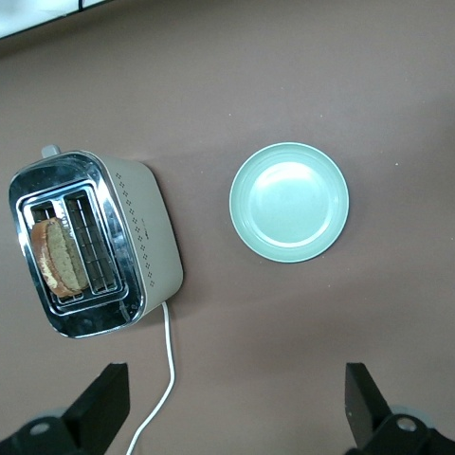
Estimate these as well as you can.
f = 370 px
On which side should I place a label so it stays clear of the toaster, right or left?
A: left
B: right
B
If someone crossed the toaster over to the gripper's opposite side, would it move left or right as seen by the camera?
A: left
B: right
B
